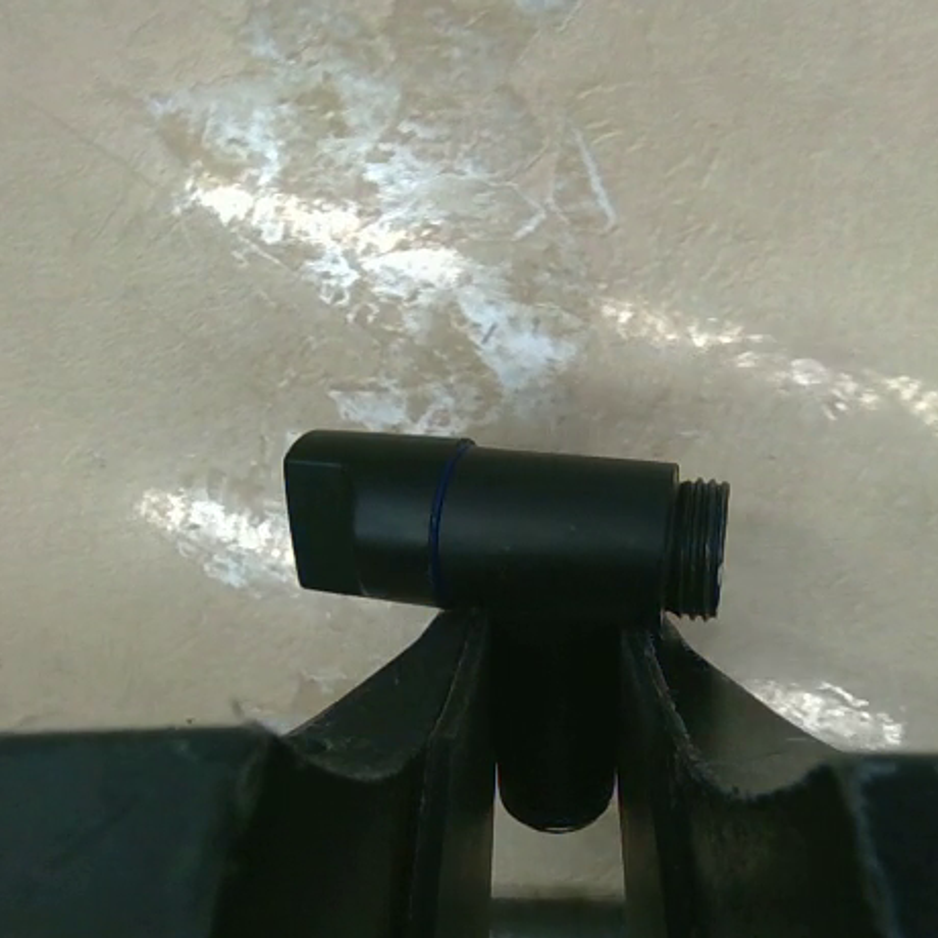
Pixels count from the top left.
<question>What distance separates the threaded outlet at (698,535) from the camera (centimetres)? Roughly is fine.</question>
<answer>Somewhere near 12 centimetres.</answer>
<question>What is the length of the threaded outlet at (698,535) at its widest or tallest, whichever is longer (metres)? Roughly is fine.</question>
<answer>Maybe 0.02 metres.</answer>
